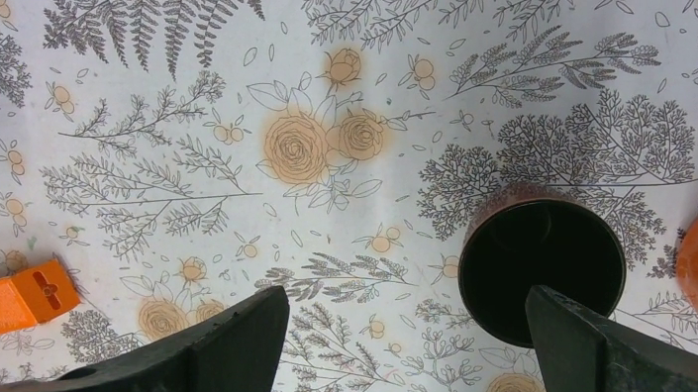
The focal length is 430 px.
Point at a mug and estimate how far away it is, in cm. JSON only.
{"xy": [537, 241], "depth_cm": 25.5}
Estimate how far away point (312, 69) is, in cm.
24.2
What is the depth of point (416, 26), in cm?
22.8
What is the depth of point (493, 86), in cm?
23.4
